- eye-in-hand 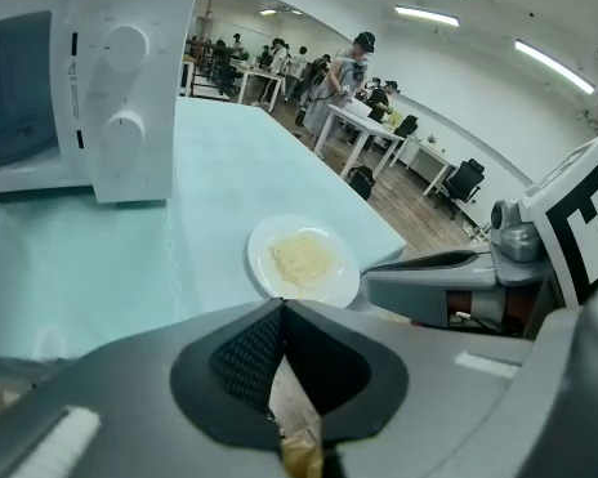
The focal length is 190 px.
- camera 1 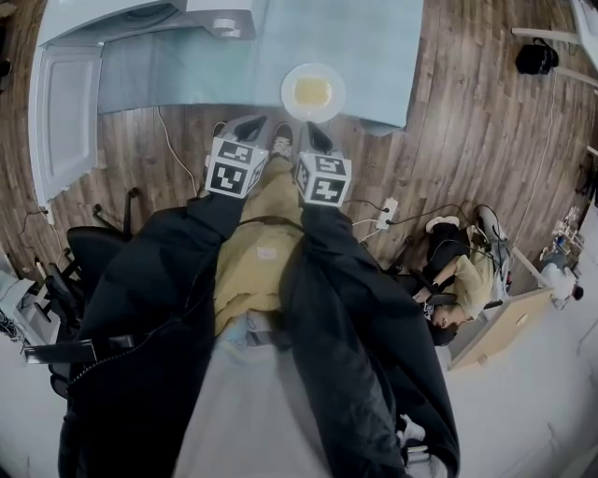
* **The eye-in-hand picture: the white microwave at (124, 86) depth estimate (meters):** 0.10
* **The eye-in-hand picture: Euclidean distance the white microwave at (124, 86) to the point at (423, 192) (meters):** 4.32
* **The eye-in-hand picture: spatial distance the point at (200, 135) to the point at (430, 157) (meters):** 4.96
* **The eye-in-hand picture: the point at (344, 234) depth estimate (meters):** 0.33
